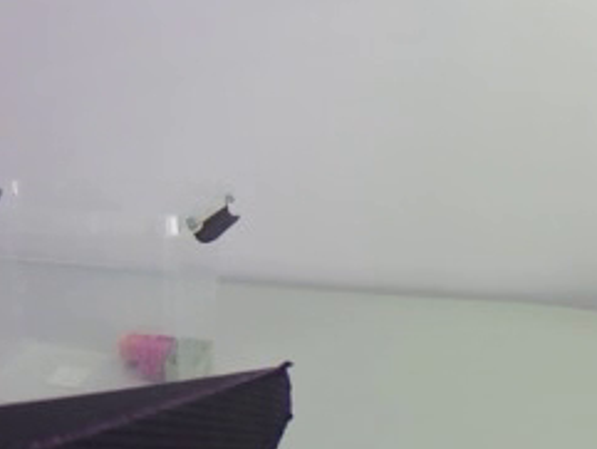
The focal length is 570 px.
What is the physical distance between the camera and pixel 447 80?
740 millimetres

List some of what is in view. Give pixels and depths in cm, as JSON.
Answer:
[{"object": "container", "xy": [26, 291], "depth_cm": 42.7}]

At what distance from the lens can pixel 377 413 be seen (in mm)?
467

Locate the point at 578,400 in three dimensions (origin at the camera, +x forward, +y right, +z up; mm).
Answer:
(458, 252, -167)

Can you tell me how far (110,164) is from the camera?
2.867ft

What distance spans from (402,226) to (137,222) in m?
0.481

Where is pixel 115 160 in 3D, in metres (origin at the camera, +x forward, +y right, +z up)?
(0.871, -0.299, 0.100)

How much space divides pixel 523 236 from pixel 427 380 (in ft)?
1.103

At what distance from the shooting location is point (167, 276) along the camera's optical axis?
1.337ft

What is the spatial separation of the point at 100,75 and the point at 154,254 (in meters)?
0.563

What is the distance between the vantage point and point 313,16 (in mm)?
763

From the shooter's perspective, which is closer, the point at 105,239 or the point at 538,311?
the point at 105,239

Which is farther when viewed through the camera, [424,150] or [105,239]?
[424,150]

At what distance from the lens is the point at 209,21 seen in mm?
796

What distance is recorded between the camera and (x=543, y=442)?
1.308 feet

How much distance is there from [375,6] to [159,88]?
342 mm

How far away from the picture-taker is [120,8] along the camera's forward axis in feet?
2.698

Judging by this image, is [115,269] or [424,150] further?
[424,150]
